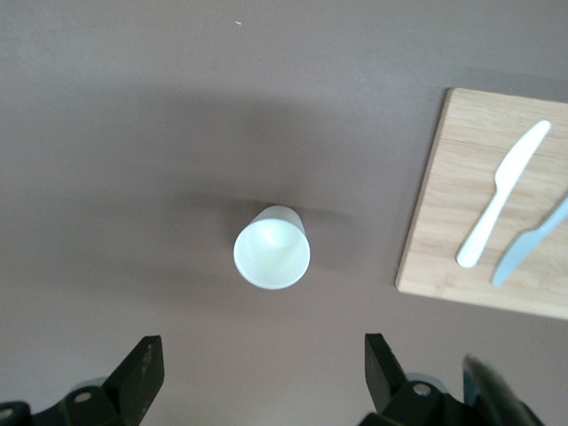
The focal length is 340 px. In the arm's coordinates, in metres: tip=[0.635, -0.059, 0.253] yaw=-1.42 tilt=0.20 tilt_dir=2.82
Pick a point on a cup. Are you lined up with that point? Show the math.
Cup: at (280, 241)
Spot straight below the gripper: (290, 220)
Error right in the image ≈ -0.016 m
Error up in the image ≈ -0.048 m
Image right, in the arm's axes = (cos(yaw), sin(yaw)) = (cos(-1.42), sin(-1.42)) = (0.150, -0.989)
Image up, in the arm's axes = (-sin(yaw), cos(yaw)) = (0.989, 0.150)
Move = error right × image right + error up × image up = -0.016 × (0.150, -0.989) + (-0.048) × (0.989, 0.150) = (-0.050, 0.009) m
Goal = tip + move = (0.635, -0.059) + (-0.050, 0.009) = (0.585, -0.050) m
Length of the move = √((-0.050)² + 0.009²) = 0.051 m
Lined up (within 0.02 m)? 0.051 ≥ 0.02, so no
